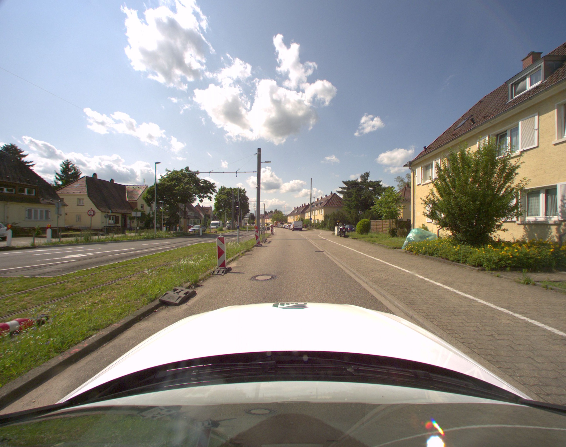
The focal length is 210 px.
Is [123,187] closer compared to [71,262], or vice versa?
[71,262]

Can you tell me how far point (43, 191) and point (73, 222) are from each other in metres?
7.88

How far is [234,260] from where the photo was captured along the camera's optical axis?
947 cm

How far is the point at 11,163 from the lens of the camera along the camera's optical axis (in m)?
25.8

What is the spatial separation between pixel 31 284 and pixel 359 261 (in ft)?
33.5

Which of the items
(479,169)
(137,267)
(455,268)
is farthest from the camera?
(137,267)

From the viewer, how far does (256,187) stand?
77.1 ft

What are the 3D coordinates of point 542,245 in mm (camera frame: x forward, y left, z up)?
(6471, -7808, -702)

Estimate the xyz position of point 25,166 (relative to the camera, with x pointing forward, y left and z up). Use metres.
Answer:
(26.92, 33.21, 7.03)

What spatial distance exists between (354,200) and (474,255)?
46.0 metres

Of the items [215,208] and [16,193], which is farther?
[215,208]

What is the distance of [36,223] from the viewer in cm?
2497

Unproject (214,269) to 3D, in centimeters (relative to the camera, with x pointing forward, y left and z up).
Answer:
(693, 239, -151)

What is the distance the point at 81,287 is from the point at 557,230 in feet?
51.4

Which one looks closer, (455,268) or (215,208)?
(455,268)

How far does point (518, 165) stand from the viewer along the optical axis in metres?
7.53

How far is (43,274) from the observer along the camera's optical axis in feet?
23.9

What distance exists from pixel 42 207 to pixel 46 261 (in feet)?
82.1

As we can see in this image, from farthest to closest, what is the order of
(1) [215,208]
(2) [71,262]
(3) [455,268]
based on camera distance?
(1) [215,208] > (2) [71,262] > (3) [455,268]

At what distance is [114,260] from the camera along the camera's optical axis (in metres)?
10.1

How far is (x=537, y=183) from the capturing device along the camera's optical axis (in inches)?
330

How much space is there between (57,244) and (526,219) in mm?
27614

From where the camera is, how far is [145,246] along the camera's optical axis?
52.5 feet
